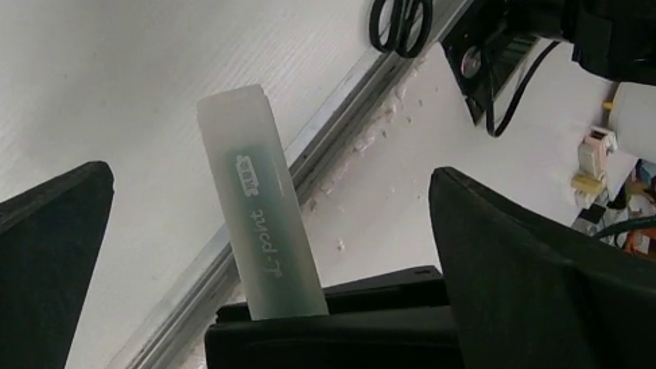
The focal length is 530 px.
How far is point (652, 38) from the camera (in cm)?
36.9
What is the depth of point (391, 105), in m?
0.422
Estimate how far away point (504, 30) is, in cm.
47.7
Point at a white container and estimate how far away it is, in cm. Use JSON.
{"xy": [252, 174], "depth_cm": 15.7}
